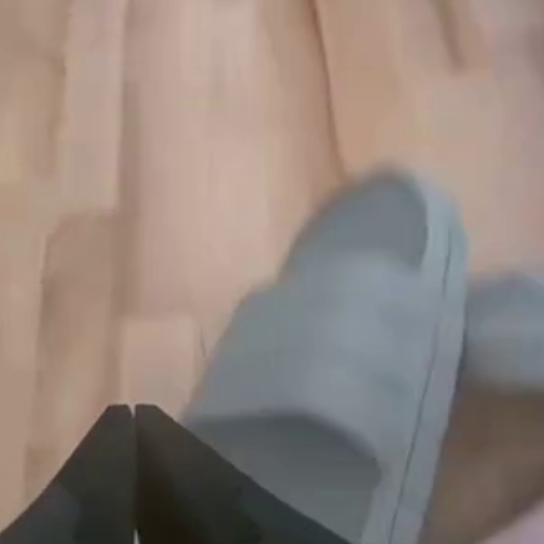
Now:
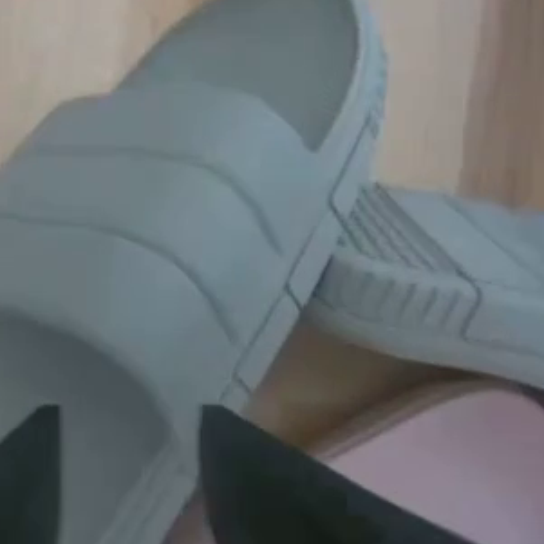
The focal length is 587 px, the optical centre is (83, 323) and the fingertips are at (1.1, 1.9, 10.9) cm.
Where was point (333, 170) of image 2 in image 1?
[437, 282]
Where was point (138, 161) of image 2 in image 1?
[309, 311]
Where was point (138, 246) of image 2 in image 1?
[324, 350]
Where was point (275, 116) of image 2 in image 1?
[387, 259]
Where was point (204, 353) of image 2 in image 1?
[388, 404]
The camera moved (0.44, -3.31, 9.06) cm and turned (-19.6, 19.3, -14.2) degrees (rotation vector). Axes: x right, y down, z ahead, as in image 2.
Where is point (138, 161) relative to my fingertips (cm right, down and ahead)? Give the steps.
Match in image 1: (309, 311)
Lens distortion: small
With the camera's turn undone = (309, 311) rotated by (19.6, -19.3, 14.2) degrees = (128, 141)
Parallax in y = 141 - 161 = -20 px
Pixels from centre = 141 - 323 = -182 px
Depth = (focal length * move down - pixels from centre * move ahead) / parallax = (587 * (-3.31) - (-182) * 9.06) / (-20) = (-1942.97 - (-1648.92)) / (-20) = -294.05 / (-20) = 14.7 cm
Right of the camera = (x - centre x) * depth / focal length = (138 - 83) * 14.7 / 587 = 1.4 cm
Down from the camera = (y - centre y) * depth / focal length = (161 - 323) * 14.7 / 587 = -4.1 cm
Offset = (right, down, depth) - fingertips = (1.4, -4.1, 14.7) - (1.1, 1.9, 10.9) = (0.3, -6.0, 3.8) cm
Between the fingers? no
